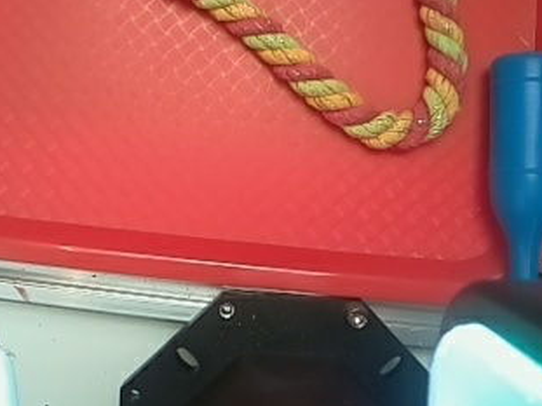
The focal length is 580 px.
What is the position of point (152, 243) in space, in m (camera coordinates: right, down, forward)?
(-0.056, 0.020, 0.274)

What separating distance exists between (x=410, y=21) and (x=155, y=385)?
205 mm

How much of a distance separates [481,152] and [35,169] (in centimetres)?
21.7

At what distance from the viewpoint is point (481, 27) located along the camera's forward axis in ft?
0.92

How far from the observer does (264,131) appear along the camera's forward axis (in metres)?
0.28

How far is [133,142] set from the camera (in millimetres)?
277

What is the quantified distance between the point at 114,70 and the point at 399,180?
14.9cm

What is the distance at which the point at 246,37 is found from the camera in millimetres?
266

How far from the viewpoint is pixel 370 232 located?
11.15 inches

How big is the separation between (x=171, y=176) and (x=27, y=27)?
10.6 centimetres

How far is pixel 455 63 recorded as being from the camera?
271 millimetres

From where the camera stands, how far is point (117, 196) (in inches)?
10.94

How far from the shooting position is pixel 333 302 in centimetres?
26.7

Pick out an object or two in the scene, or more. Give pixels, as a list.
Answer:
- multicolored rope [312,86]

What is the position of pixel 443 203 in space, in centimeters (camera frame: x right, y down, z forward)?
(8.2, 0.0, 28.3)
